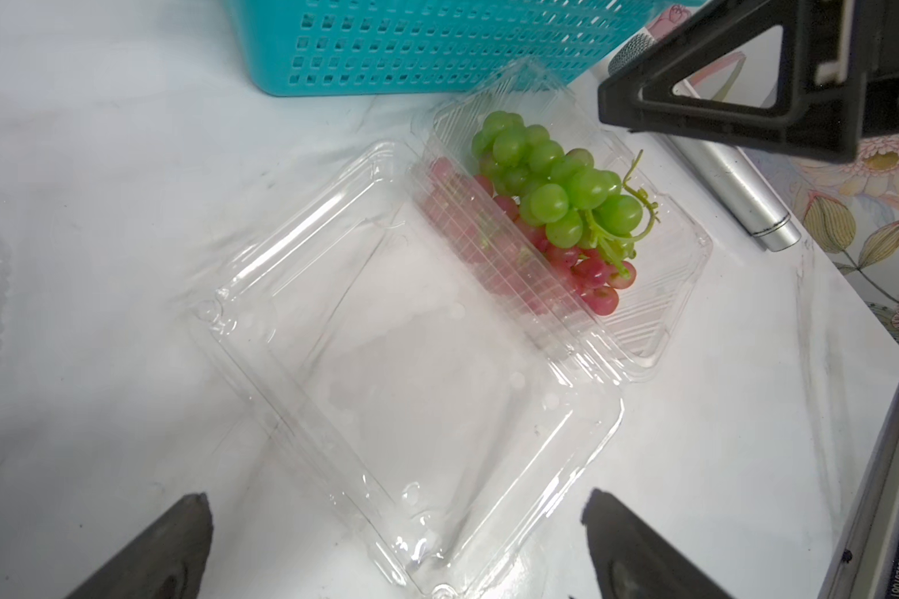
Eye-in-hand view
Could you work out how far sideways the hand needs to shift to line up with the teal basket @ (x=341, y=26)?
Looks like 2.9 cm left.

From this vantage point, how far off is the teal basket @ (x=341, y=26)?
I'd say 19.5 cm.

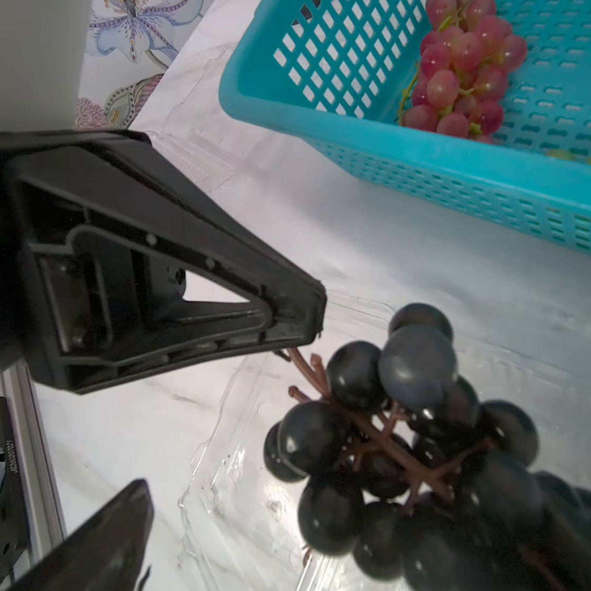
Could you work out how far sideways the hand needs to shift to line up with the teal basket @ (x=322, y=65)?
Looks like 0.6 cm left.

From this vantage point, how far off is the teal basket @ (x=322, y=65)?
I'd say 25.5 cm.

